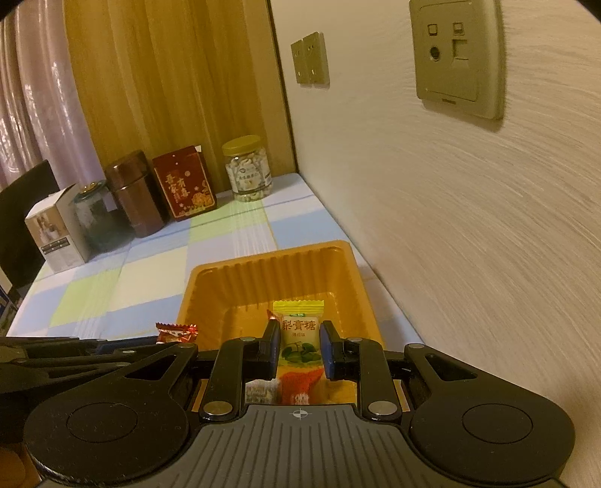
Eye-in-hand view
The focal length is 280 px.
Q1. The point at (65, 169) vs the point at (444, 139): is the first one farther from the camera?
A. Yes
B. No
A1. A. Yes

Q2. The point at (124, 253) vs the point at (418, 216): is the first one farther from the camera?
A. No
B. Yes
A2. B. Yes

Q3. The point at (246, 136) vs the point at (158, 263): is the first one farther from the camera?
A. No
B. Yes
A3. B. Yes

